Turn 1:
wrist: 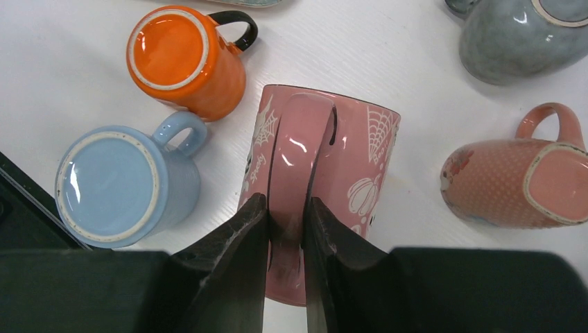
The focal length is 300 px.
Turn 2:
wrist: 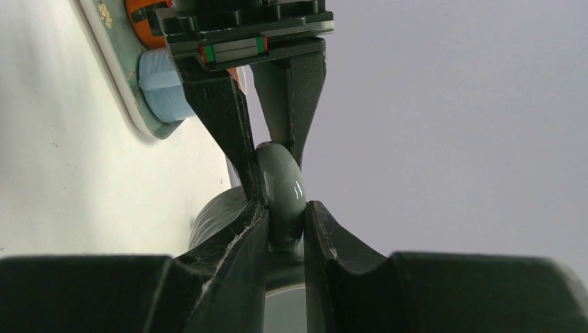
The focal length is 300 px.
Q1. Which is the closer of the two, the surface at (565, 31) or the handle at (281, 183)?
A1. The closer one is the handle at (281, 183).

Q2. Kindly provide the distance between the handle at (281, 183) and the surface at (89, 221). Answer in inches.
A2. Around 9.0in, point to point.

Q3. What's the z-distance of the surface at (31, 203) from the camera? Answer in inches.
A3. Close to 8.5in.

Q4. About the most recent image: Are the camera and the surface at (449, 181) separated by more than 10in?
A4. Yes.

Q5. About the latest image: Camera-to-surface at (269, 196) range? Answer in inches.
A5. 5.0in.

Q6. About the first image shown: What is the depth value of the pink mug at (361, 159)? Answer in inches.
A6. The pink mug at (361, 159) sits about 6.3in away.

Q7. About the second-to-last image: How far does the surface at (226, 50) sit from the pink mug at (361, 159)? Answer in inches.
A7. They're about 6.8in apart.

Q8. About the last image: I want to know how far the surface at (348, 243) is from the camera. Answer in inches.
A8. Looks like 3.4in.

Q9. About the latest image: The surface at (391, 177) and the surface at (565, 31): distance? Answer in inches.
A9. About 20.0in apart.

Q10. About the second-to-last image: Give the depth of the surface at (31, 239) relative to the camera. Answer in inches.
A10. It's roughly 13.2in from the lens.

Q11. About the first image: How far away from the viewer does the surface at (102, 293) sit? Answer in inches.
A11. I'd estimate 1.2in.

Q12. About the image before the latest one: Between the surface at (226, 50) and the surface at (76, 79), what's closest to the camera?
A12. The closer one is the surface at (226, 50).

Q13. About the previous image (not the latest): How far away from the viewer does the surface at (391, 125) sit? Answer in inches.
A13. That's 6.8in.

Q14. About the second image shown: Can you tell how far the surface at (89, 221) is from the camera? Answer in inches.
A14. Depth: 10.5in.

